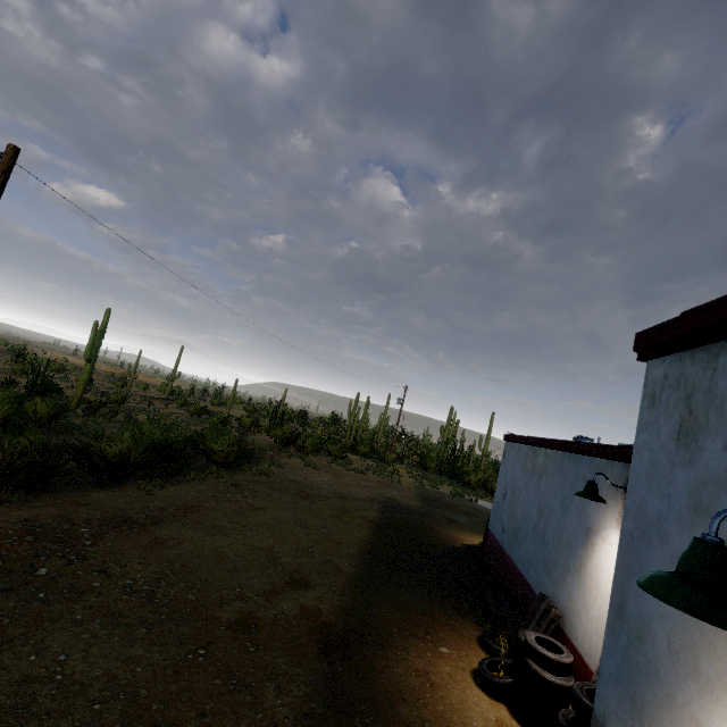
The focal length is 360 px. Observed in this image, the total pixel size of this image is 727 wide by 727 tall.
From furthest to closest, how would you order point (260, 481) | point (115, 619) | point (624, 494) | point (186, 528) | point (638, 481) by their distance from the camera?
point (260, 481) > point (186, 528) > point (624, 494) > point (115, 619) > point (638, 481)

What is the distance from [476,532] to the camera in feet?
53.1

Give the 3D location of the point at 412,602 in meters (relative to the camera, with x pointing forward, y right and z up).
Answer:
(7.96, 1.08, -5.23)

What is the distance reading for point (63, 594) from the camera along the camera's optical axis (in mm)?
5496

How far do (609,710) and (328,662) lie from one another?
409cm

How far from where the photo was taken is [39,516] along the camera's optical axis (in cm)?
809

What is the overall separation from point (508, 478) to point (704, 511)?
1062 centimetres

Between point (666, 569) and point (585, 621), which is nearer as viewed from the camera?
point (666, 569)

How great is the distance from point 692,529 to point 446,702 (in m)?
4.85

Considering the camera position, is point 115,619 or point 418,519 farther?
point 418,519

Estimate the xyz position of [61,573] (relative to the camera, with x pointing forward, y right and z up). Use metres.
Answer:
(6.10, -5.06, -3.52)

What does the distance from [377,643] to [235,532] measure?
4.73 metres

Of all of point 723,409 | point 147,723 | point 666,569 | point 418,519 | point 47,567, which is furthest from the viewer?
point 418,519

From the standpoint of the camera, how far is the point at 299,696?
4.67 m

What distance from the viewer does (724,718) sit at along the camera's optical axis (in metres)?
1.86

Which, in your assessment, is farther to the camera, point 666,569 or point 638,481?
point 638,481

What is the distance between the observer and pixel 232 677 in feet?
15.5

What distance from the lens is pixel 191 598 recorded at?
6.18 metres

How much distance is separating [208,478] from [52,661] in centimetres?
1085

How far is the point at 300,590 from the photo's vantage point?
7.24m

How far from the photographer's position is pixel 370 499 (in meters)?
17.4

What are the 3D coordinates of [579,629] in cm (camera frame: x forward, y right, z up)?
(610, 363, -447)

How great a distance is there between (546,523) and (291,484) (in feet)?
38.2
